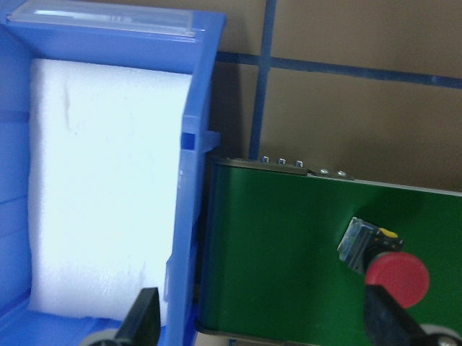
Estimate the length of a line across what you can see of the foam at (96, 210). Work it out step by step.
True span ≈ 25.2 cm
Edges: (86, 316), (111, 66)
Span in pixels = √((111 − 86)² + (316 − 66)²) = 251 px
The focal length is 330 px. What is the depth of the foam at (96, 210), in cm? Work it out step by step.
Depth = focal length × true span ÷ span in pixels = 330 × 25.2 ÷ 251 = 33.1 cm
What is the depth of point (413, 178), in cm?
34.0
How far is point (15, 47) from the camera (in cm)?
28.8
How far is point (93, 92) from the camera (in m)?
0.318
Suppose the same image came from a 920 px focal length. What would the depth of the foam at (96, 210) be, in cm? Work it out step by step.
Depth = focal length × true span ÷ span in pixels = 920 × 25.2 ÷ 251 = 92.4 cm
